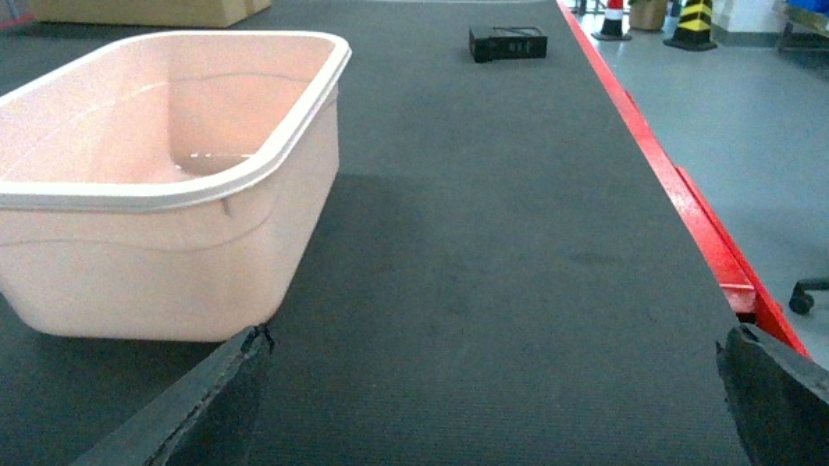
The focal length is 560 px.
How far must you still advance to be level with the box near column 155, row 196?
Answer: About 17.6 centimetres
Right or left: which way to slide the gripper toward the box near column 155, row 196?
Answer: Left
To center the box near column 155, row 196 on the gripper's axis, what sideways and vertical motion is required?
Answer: 16.1 centimetres left / 6.7 centimetres down
